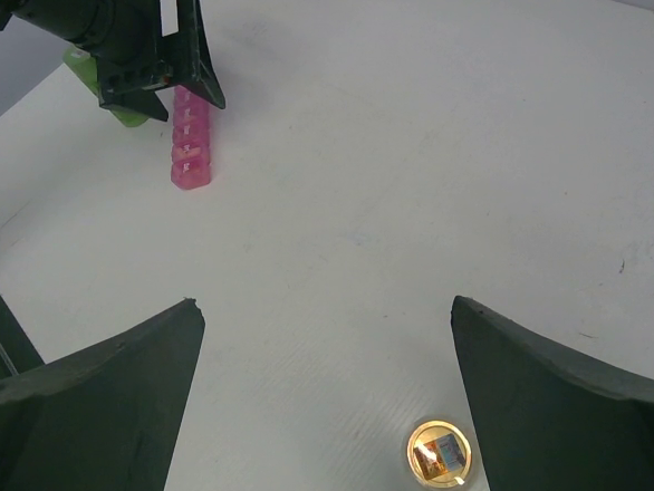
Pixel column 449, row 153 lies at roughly 0.45 m from the camera.
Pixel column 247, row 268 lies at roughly 0.44 m from the camera.
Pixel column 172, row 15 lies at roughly 0.67 m from the camera.
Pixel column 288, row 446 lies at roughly 0.35 m from the camera.
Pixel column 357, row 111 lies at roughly 0.50 m from the camera.
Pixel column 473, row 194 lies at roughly 0.42 m from the camera.
